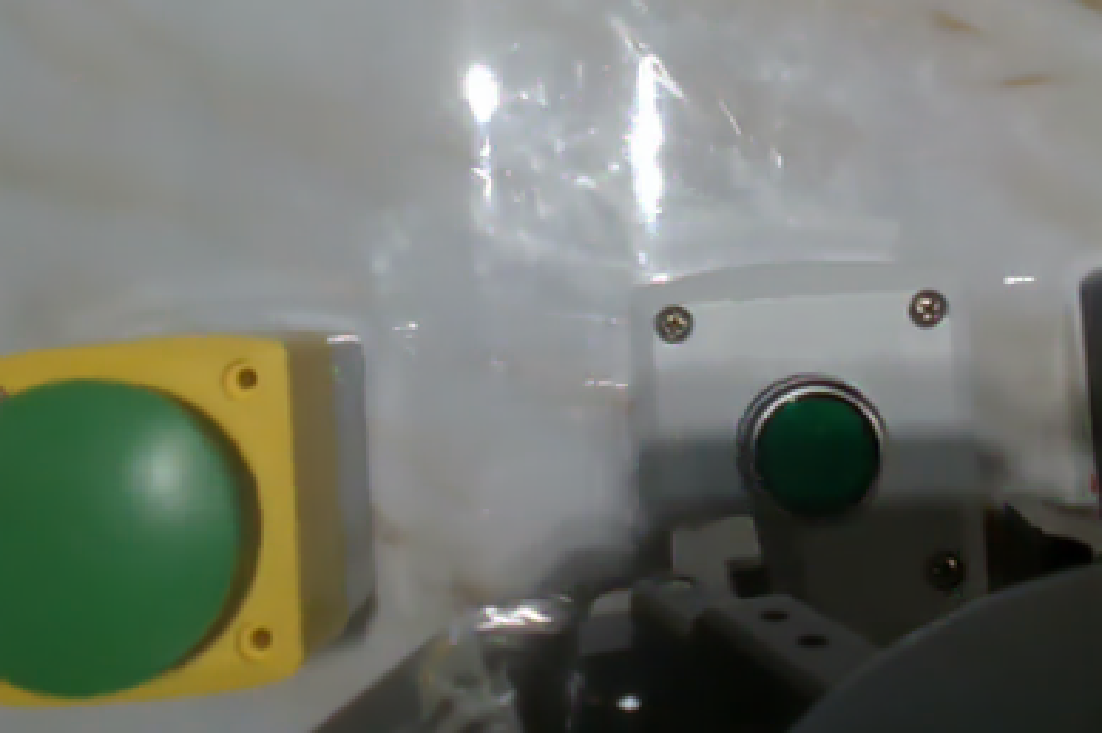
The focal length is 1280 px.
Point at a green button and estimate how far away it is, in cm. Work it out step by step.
Position in the image: (86, 541)
Endpoints: (86, 382), (86, 694)
Apparent span = 694 − 382 = 312 px
Real span ≈ 5.9 cm
Distance = focal length × real span ÷ apparent span = 1280 × 5.9 ÷ 312 = 24.2 cm
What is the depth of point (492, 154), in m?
0.33
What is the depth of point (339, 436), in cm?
30.2
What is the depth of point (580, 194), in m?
0.33
